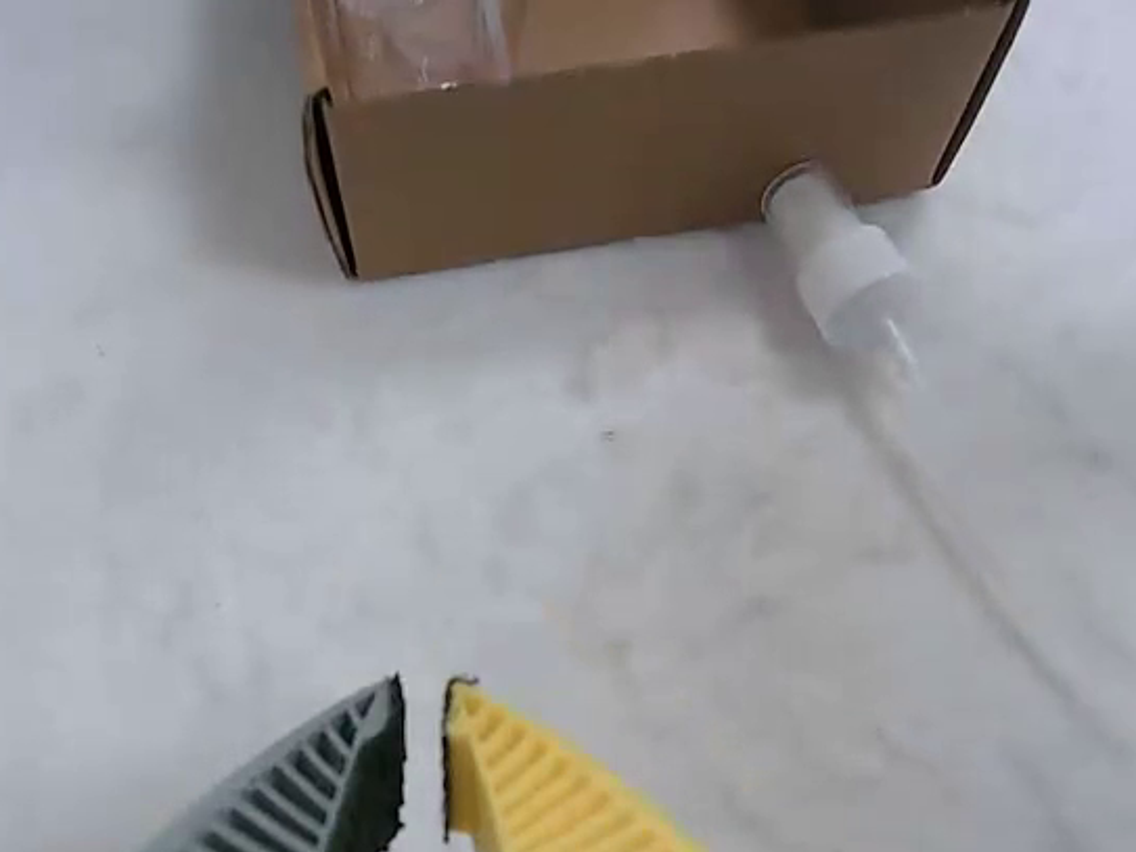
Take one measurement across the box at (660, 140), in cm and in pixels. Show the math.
Physical span: about 16.1 cm
Edges: (302, 140), (965, 140)
Span in the image = 965 - 302 = 663 px
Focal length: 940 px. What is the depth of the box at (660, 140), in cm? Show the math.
Distance = focal length * physical span / span in the image = 940 * 16.1 / 663 = 22.8 cm
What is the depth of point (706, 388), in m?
0.217
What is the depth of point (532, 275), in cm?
23.6
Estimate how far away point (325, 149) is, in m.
0.207
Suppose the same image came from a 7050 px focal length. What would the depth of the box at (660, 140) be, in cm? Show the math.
Distance = focal length * physical span / span in the image = 7050 * 16.1 / 663 = 171.2 cm
